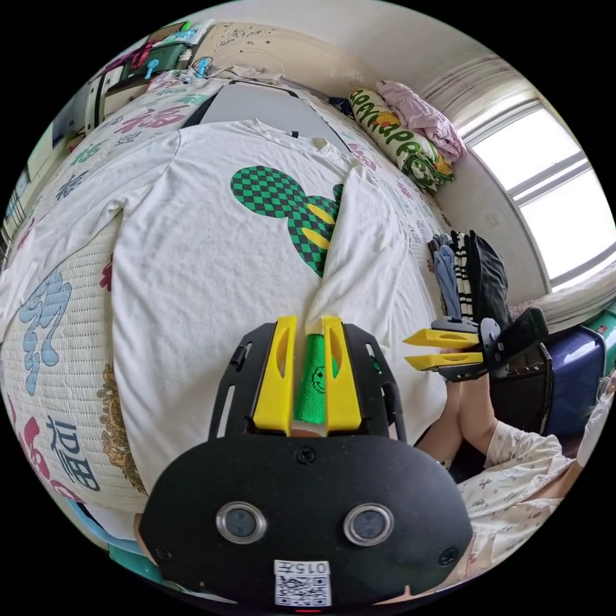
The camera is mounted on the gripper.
From where the camera stands, is the spot at pixel <433, 187> or the spot at pixel <389, 217> closer?
spot at pixel <389, 217>
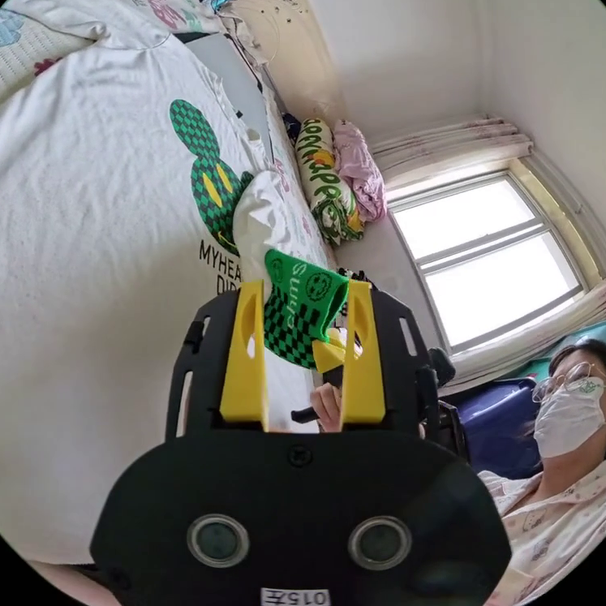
From where the camera stands, is the spot at pixel <388, 102> or the spot at pixel <324, 166> closer?
spot at pixel <324, 166>
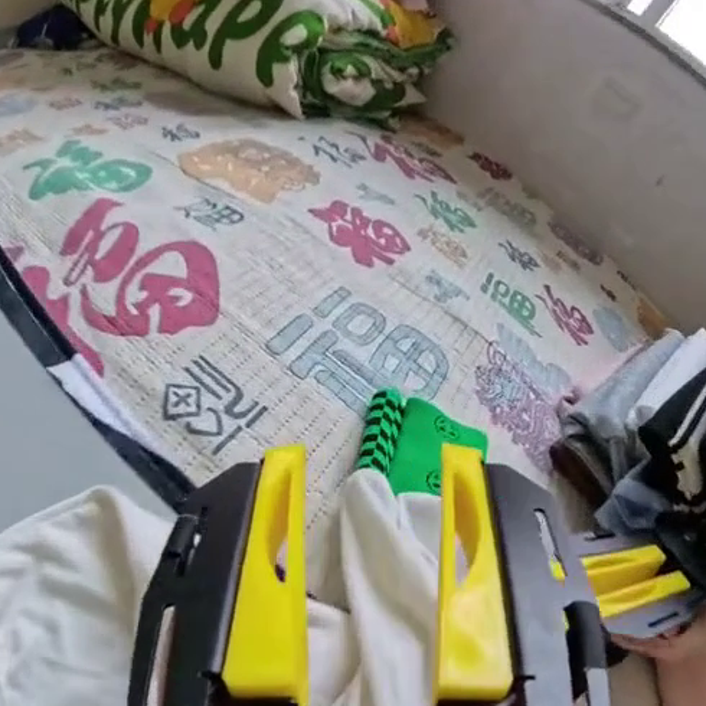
From where the camera stands, is the spot at pixel <291, 231> or the spot at pixel <502, 291> closer?
spot at pixel <291, 231>
